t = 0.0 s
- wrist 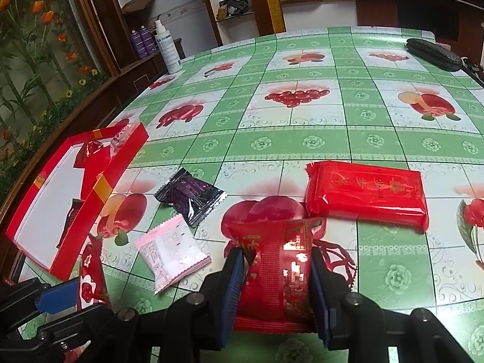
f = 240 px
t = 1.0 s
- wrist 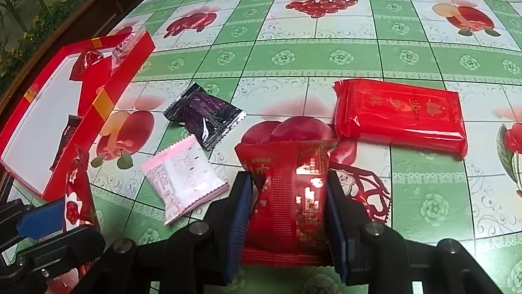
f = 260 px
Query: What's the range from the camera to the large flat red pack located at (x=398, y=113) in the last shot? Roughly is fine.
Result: approx. 17 cm
